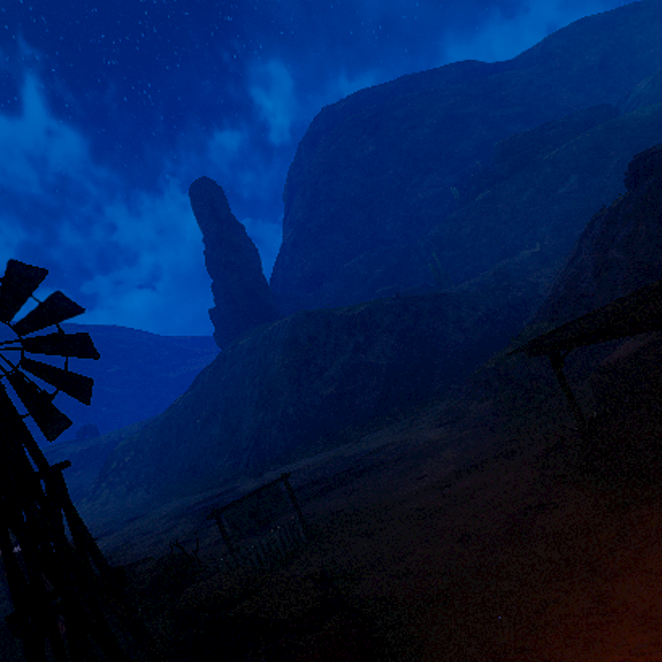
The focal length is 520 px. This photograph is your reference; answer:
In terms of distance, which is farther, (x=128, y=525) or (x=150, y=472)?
(x=150, y=472)

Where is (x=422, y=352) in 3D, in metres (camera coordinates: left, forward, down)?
(-7.63, 44.63, 2.02)

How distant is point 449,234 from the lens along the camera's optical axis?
78946 mm

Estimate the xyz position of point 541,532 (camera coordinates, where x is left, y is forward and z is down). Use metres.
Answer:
(-4.64, 11.54, 4.49)

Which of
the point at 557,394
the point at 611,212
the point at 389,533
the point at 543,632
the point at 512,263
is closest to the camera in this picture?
the point at 543,632

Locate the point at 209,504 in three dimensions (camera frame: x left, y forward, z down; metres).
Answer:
(8.70, 35.37, 12.42)

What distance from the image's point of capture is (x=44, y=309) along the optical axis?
6.90 metres

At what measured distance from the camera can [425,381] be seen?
139 feet

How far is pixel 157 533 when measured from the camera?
1273 inches

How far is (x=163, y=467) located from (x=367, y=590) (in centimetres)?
5362

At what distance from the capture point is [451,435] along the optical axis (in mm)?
25545

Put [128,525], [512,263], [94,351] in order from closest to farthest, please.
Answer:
[94,351], [128,525], [512,263]

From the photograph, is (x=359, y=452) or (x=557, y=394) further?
(x=359, y=452)

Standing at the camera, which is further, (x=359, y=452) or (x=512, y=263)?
(x=512, y=263)

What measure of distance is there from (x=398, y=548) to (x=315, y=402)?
3262 cm

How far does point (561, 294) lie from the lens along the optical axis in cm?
3349

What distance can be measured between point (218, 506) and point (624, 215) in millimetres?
29963

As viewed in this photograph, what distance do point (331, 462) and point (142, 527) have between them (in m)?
17.4

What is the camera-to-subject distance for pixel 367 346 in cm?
4641

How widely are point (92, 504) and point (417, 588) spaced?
60.6 m

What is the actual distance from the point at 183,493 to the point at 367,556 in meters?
41.3

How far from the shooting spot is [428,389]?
41.7m

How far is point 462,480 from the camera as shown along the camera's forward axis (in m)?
17.5
